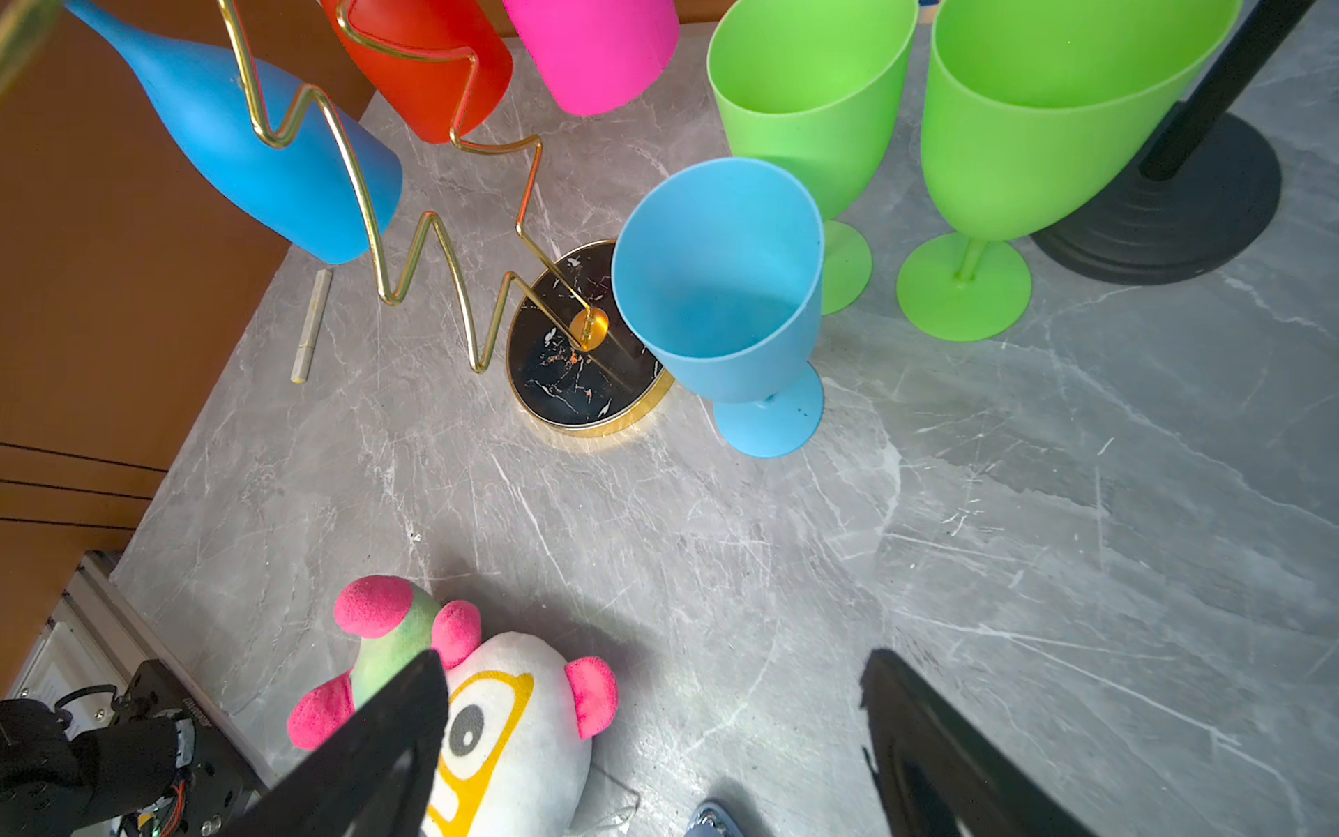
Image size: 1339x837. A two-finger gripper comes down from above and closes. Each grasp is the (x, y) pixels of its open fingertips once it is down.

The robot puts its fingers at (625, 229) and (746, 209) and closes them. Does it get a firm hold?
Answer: No

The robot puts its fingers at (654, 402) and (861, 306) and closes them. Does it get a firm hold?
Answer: No

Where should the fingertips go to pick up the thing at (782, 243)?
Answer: [[651, 361], [829, 280]]

